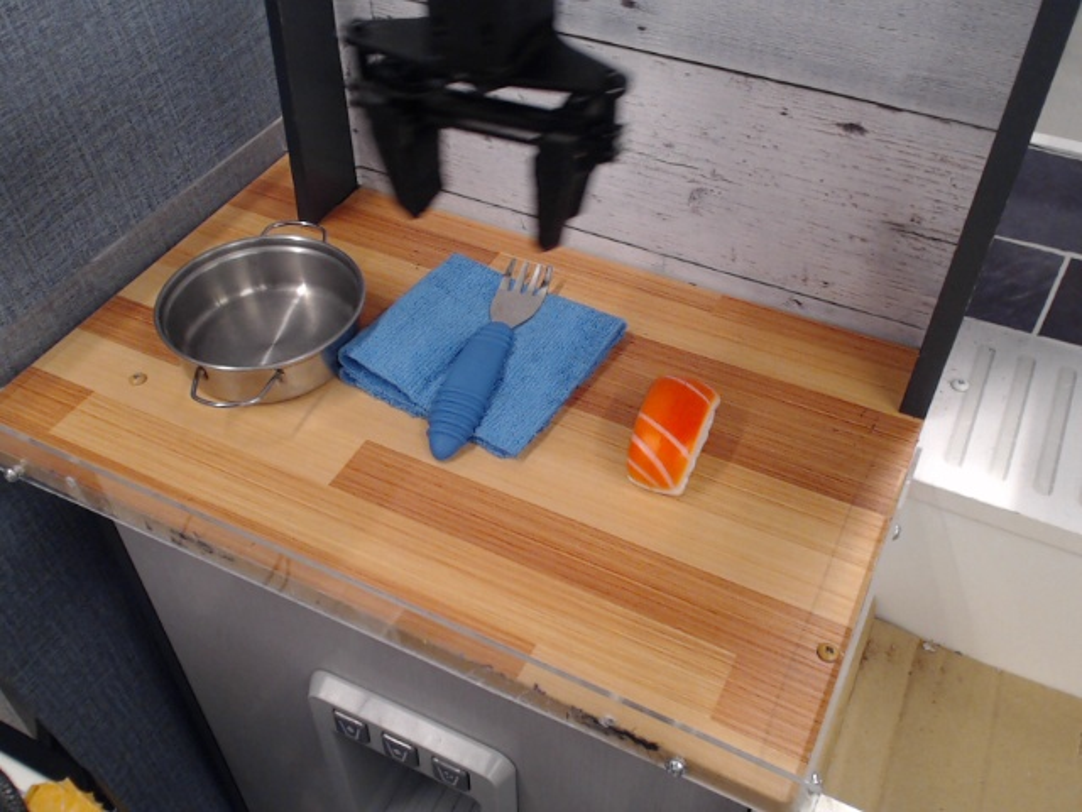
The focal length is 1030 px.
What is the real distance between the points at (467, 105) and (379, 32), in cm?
3.9
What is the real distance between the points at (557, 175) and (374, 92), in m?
0.070
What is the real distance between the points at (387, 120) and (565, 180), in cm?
6.7
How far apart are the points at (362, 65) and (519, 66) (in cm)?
6.1
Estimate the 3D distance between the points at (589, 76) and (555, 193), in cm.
4.1
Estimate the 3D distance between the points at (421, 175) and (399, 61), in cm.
5.0
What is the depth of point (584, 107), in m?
0.341
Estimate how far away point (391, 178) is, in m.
0.380
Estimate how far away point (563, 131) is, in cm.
33.8
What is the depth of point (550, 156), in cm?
34.3
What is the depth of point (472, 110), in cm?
35.4
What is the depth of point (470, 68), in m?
0.334
